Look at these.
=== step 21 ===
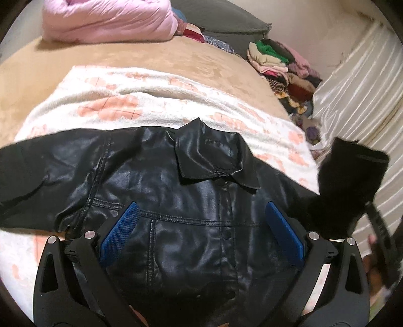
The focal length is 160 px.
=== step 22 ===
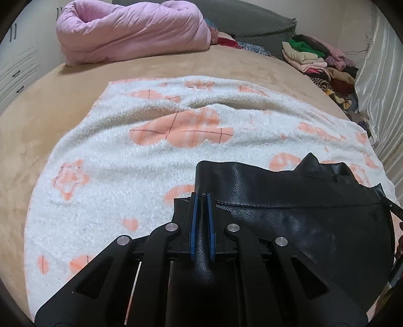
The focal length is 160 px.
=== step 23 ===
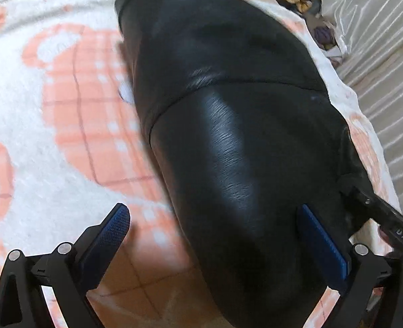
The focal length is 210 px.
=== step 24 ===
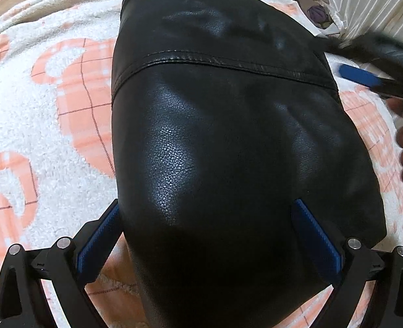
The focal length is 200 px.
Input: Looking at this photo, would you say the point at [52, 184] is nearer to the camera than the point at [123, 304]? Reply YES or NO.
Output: NO.
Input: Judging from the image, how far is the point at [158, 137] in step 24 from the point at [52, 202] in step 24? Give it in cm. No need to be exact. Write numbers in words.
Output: Twelve centimetres.
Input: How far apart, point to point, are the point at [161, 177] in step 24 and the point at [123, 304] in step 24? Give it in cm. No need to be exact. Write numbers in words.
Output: Eleven centimetres.
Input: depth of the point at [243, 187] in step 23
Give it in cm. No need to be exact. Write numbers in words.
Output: Eleven centimetres.
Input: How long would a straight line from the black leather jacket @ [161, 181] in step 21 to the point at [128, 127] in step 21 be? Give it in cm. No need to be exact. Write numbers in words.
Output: Twelve centimetres.
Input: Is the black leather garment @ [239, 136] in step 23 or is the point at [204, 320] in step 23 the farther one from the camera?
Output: The point at [204, 320] in step 23.
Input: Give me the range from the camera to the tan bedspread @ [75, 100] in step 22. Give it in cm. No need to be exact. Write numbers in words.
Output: Twenty-eight centimetres.
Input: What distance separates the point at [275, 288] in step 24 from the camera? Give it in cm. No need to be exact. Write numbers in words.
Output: Ten centimetres.
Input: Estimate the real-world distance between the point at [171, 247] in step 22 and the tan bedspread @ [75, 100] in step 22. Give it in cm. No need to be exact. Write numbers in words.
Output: Forty-two centimetres.
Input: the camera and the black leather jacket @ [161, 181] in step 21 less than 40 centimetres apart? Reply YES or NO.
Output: YES.
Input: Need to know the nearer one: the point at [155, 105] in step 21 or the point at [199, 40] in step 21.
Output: The point at [155, 105] in step 21.
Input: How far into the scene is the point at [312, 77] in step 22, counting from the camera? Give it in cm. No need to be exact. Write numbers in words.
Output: One hundred four centimetres.
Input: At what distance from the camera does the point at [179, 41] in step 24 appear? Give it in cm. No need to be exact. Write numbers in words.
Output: Twelve centimetres.
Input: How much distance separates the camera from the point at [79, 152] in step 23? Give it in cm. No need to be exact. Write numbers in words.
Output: Sixteen centimetres.
